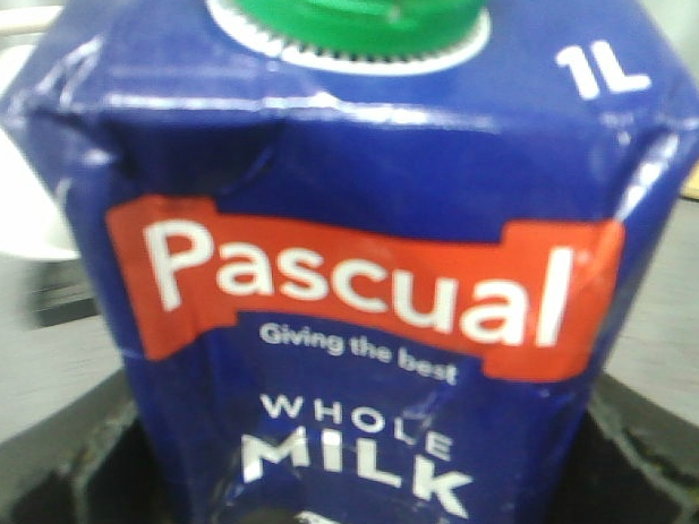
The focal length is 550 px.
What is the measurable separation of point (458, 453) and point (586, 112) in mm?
48

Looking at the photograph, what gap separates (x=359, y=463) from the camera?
80 mm

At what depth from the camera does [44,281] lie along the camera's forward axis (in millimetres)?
394

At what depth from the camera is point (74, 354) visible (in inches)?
13.45

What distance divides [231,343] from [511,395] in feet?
0.11

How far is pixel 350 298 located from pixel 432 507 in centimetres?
4.3

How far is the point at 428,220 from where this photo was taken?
0.168ft

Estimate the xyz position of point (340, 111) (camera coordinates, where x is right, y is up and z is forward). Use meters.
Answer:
(-0.001, 0.013, 0.047)

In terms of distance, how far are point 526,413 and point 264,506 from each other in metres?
0.05

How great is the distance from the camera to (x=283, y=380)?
0.07m

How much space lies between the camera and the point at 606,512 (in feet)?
0.25

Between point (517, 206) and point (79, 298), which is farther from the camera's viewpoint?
point (79, 298)

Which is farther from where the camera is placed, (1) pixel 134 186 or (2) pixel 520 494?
(2) pixel 520 494

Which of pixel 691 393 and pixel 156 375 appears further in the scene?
pixel 691 393

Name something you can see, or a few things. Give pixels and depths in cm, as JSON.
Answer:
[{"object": "green cap", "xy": [349, 10], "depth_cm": 4.9}, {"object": "carton", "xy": [360, 271], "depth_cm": 5.7}]

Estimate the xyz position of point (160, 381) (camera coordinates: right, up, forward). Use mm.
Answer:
(-24, -15, 71)

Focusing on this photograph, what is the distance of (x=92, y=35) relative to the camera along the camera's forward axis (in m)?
0.05

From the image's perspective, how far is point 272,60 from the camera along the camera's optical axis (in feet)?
0.17
